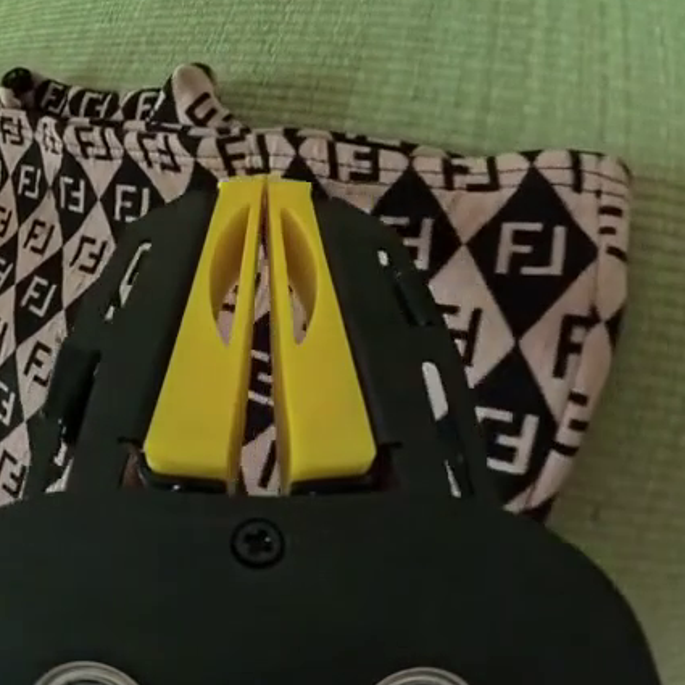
I'm trying to figure out if the shirt located at 13,263 or pixel 497,458 is closer to the camera. Which?
[a] the shirt located at 13,263
[b] pixel 497,458
Answer: [b]
What's the distance between pixel 53,302 and the shirt located at 13,263?
[a] 19 cm
[b] 9 cm
[c] 13 cm
[d] 6 cm
Answer: [d]
Quick one: depth of pixel 160,190?
[a] 55 cm
[b] 117 cm
[c] 26 cm
Answer: [c]
Estimate the camera's range to pixel 120,79.
[a] 30 cm
[b] 18 cm
Answer: [a]
Any idea how far pixel 160,190 is from pixel 572,468?
[a] 29 cm
[b] 62 cm
Answer: [a]
Quick one: depth of pixel 57,100?
[a] 21 cm
[b] 44 cm
[c] 30 cm
Answer: [c]
